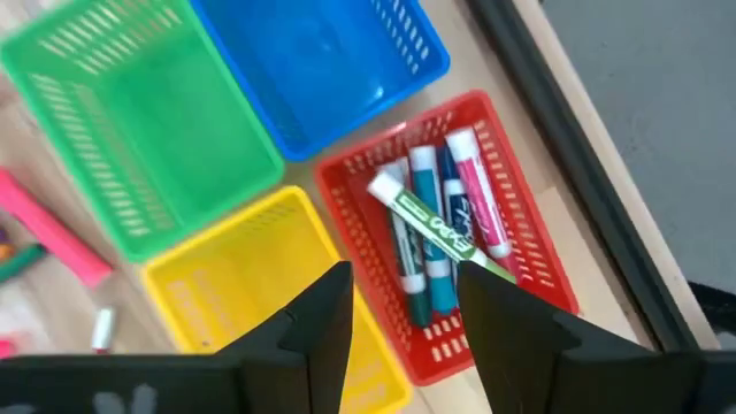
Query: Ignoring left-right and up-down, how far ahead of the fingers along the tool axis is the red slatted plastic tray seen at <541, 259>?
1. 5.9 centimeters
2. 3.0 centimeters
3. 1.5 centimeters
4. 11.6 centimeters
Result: 4. 11.6 centimeters
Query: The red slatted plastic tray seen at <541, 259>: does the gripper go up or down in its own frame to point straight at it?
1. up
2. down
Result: 2. down
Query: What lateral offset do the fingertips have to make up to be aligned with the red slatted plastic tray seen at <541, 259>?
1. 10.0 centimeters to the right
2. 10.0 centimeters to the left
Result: 1. 10.0 centimeters to the right
